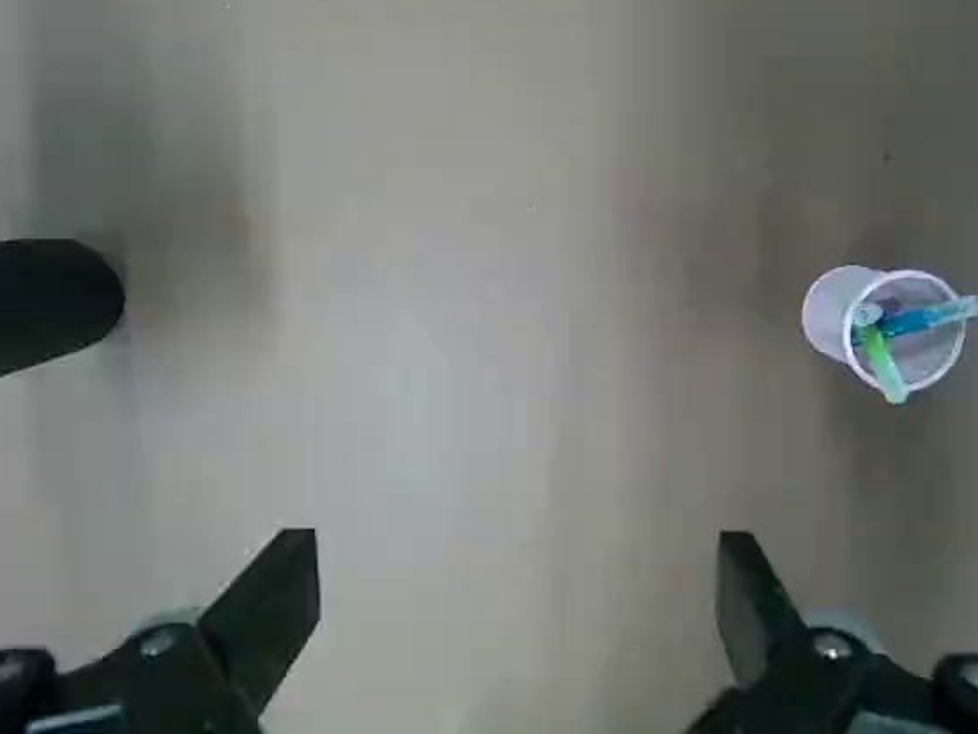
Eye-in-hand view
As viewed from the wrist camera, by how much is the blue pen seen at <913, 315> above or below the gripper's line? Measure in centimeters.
Estimate: 0.9 cm up.
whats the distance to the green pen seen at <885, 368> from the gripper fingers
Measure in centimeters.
roughly 42.9 cm
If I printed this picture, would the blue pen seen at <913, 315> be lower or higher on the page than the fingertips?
In the picture, the blue pen seen at <913, 315> appears higher than the fingertips.
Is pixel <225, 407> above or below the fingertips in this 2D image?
Pixel <225, 407> appears above the fingertips in the 2D image.
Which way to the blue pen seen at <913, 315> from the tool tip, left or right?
Right, no doubt.
